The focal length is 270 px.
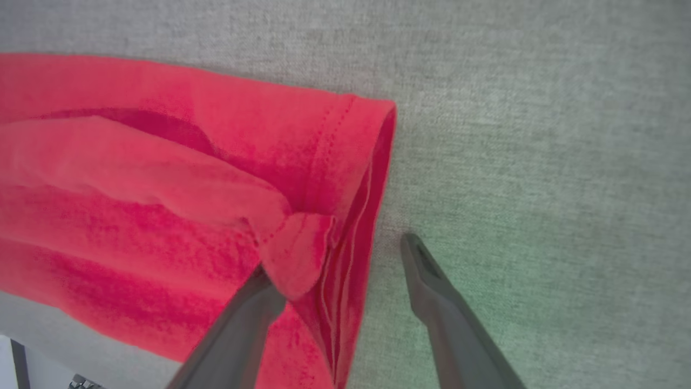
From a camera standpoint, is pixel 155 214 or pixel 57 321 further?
pixel 57 321

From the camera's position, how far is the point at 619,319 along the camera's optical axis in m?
0.086

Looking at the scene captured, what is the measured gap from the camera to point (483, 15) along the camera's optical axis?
0.085 m

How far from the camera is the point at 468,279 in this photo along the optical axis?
0.311 ft

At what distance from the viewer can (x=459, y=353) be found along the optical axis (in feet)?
0.202

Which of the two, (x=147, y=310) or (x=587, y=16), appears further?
(x=147, y=310)

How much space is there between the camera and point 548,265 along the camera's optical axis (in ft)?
0.292

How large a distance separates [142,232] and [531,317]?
0.519 feet

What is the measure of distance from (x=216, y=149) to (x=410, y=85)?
0.256 feet

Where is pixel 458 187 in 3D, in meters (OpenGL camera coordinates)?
(0.039, 0.002, -0.092)

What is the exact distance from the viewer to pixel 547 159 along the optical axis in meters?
0.086

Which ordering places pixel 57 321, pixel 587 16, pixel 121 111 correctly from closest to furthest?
pixel 587 16
pixel 121 111
pixel 57 321

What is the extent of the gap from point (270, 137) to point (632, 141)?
0.120 m

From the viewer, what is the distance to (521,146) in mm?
87

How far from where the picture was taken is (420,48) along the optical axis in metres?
0.089

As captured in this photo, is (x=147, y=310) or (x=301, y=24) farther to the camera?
(x=147, y=310)

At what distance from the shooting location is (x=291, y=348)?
0.359 ft

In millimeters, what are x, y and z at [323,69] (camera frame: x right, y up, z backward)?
(-8, 45, -96)

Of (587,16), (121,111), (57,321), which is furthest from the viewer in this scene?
(57,321)

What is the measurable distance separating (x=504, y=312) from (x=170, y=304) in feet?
0.453

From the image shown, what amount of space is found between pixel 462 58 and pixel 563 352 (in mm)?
107

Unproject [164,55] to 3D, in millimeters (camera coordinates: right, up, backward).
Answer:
(-74, 57, -108)

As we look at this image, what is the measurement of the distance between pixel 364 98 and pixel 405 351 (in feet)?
0.316
